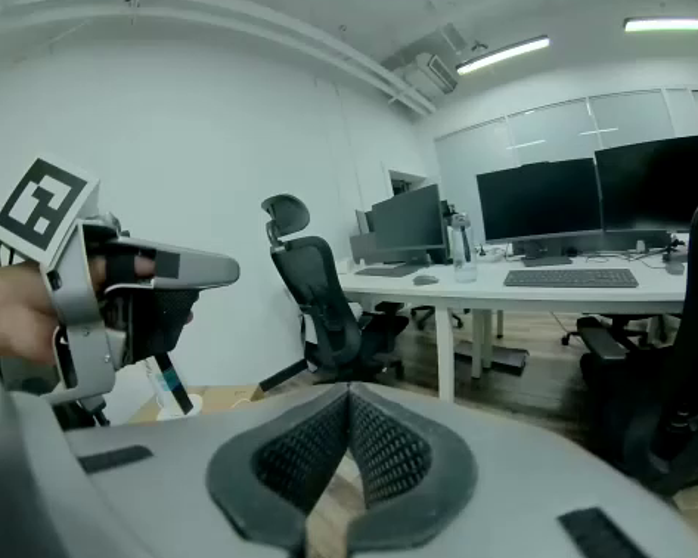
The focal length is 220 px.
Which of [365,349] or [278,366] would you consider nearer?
[365,349]

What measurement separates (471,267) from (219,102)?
1.99 metres

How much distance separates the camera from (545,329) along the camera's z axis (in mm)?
1472

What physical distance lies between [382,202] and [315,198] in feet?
2.57

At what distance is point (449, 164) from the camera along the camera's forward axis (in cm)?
315.3

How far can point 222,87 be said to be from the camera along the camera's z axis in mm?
1279

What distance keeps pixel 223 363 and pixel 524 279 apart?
1.67 m

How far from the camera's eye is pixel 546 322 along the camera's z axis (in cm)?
156.5

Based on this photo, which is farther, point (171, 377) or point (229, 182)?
point (229, 182)

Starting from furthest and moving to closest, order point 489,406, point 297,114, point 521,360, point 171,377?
point 297,114 → point 521,360 → point 489,406 → point 171,377

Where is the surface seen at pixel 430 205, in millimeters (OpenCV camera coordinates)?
(413, -373, 1066)

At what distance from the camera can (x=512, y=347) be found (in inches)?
55.67

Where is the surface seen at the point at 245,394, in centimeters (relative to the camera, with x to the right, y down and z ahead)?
(-49.3, 55.1, 94.0)

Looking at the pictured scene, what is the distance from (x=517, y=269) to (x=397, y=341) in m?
1.34

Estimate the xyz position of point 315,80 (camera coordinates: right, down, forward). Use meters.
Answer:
(-0.372, -2.120, 1.901)

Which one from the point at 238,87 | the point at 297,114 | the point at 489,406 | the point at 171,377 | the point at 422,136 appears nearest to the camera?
the point at 171,377

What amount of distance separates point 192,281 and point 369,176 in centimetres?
261.2

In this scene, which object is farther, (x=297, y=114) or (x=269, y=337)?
(x=297, y=114)

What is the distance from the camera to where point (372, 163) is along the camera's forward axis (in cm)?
249.2

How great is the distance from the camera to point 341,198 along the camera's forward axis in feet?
6.98

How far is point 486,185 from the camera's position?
2.834 ft

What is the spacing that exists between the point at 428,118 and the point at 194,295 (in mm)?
4282

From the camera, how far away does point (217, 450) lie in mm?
53
